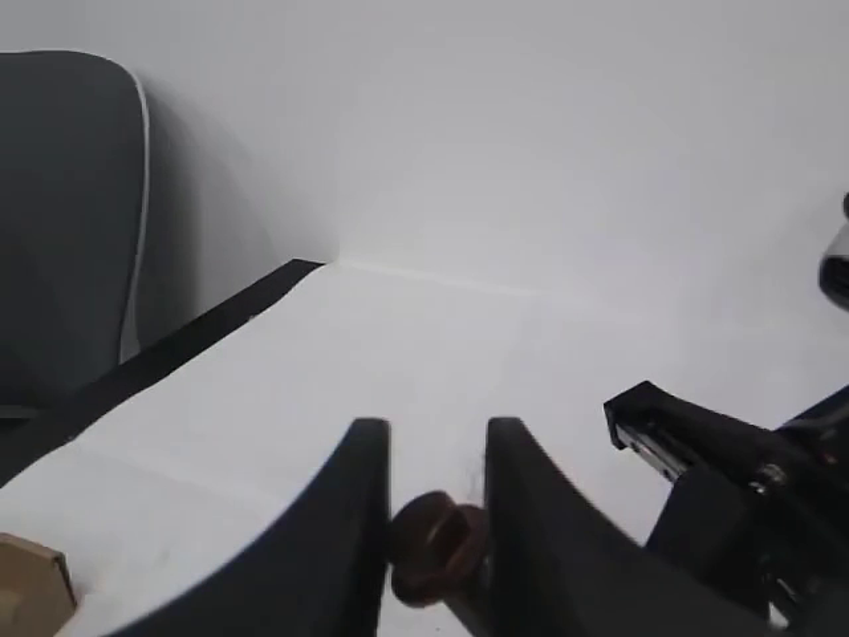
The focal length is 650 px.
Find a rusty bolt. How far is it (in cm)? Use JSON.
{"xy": [438, 536], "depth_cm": 10.8}
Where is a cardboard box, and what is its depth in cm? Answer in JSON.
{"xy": [36, 593], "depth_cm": 35.3}
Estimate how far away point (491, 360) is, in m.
0.607
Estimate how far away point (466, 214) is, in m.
0.730
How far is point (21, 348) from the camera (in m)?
0.938
